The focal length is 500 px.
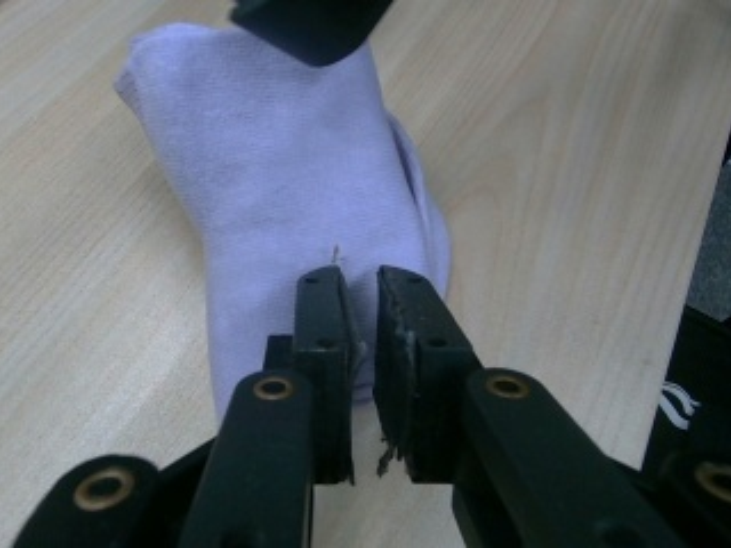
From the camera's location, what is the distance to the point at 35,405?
10.7 centimetres

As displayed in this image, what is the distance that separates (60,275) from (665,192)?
0.180 m

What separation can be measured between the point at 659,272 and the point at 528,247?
39mm

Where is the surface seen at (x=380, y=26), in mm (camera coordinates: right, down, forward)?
(5, -89, 178)

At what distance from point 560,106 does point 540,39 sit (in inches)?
1.25

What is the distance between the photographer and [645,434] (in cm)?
13.0

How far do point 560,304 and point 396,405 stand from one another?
8.0 cm

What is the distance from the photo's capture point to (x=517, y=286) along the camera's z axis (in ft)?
0.465

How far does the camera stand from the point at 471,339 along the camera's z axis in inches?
5.22

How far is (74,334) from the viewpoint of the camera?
0.115 metres

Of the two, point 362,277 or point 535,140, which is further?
point 535,140

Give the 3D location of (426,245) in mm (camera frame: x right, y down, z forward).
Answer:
(13, -6, 114)

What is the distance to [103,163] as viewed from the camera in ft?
0.448

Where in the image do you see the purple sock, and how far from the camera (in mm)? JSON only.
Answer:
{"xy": [293, 195], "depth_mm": 103}

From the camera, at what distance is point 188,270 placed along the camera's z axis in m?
0.127

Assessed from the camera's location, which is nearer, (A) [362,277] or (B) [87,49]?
(A) [362,277]

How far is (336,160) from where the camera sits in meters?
0.116

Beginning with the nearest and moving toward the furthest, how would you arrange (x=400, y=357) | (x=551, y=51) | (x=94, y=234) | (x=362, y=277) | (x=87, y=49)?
(x=400, y=357)
(x=362, y=277)
(x=94, y=234)
(x=87, y=49)
(x=551, y=51)
